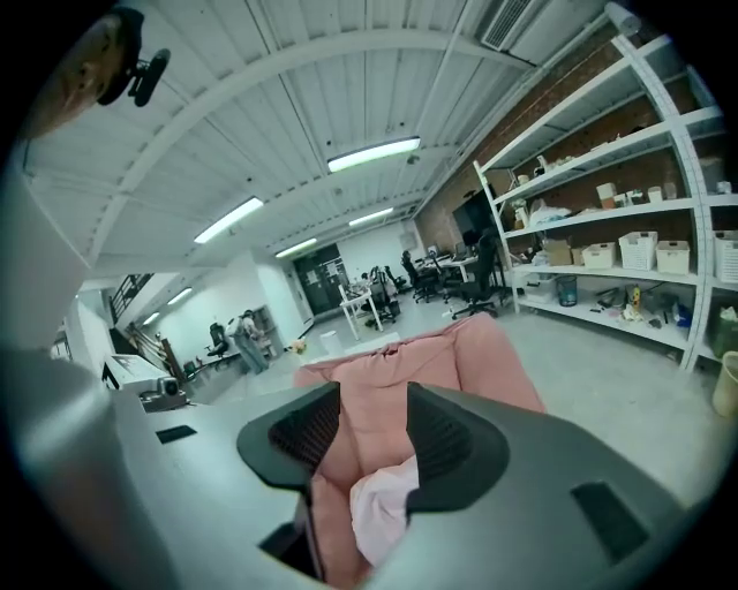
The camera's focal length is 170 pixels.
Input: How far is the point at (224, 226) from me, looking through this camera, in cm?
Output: Close to 219.2cm.
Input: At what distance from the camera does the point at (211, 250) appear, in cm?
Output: Maybe 342.1cm.
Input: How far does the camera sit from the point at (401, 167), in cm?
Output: 343.2cm or so.
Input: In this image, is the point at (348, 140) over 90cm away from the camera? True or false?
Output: True
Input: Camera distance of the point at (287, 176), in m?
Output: Looks like 2.505m.
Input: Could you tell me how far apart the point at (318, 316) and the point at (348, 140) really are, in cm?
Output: It comes to 506.5cm.
